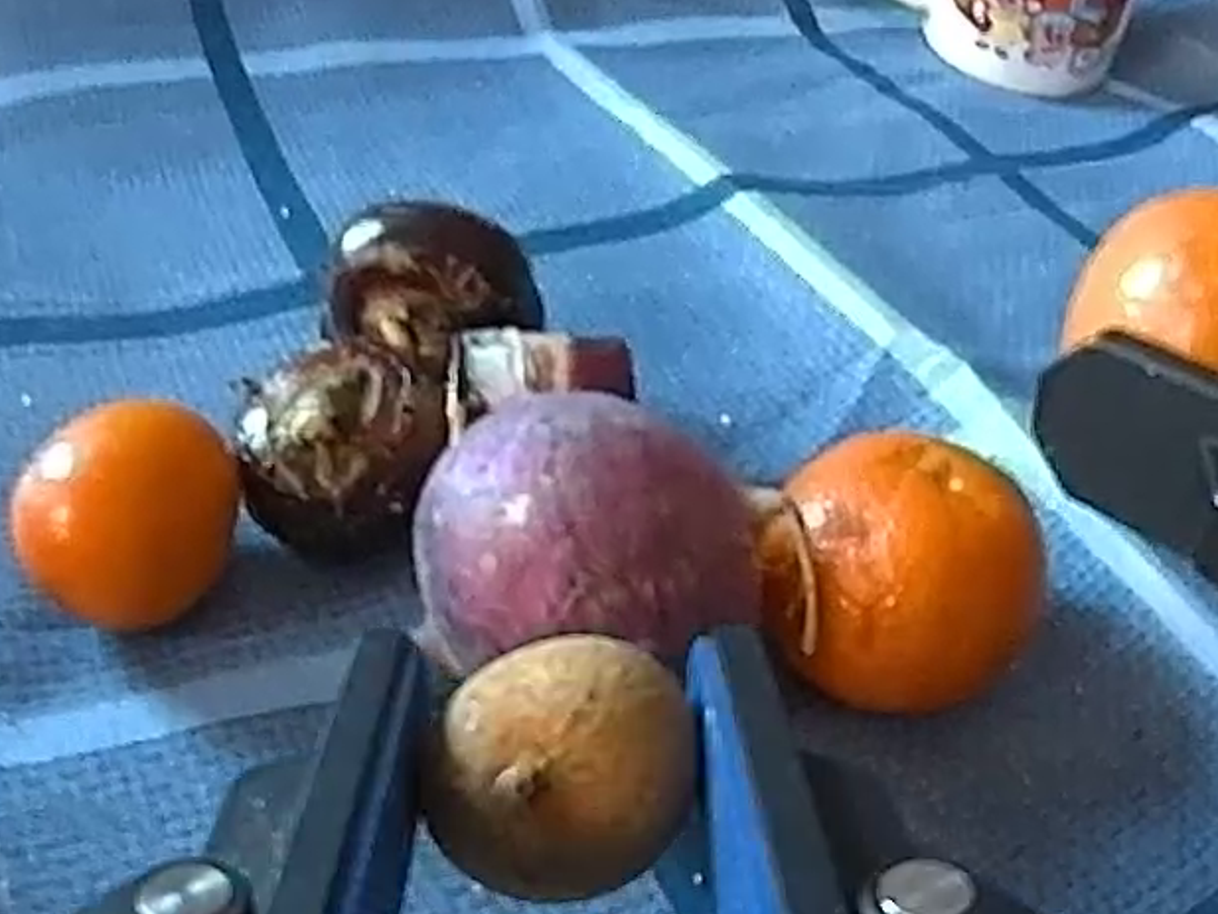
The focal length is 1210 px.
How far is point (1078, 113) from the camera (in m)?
0.392
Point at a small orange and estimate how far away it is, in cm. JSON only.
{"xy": [123, 510], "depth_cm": 17.1}
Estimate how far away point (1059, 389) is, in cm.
11.4
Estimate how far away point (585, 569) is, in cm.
14.9
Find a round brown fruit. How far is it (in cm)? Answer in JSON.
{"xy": [563, 768], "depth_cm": 10.2}
